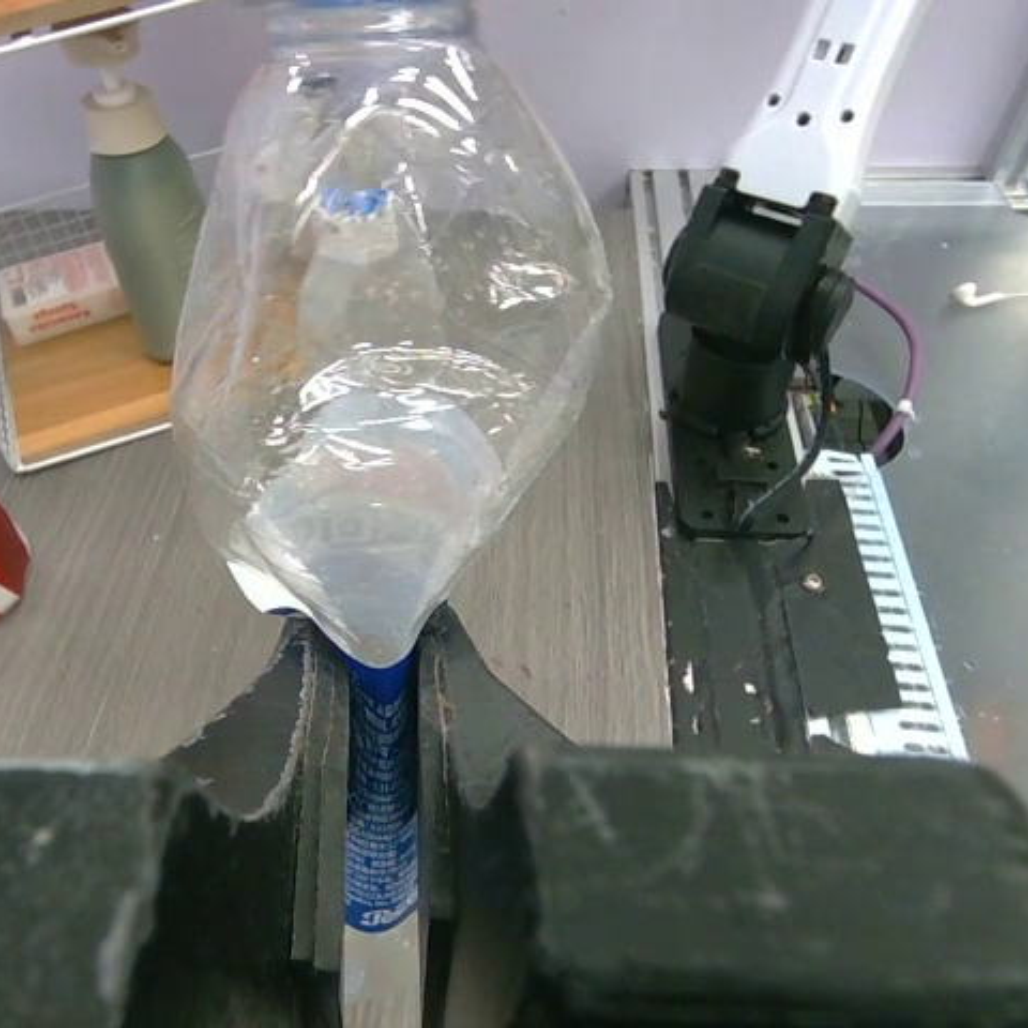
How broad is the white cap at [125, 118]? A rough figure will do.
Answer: 4 cm
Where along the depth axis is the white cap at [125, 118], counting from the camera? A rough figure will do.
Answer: 48 cm
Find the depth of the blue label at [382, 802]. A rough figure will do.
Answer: 12 cm
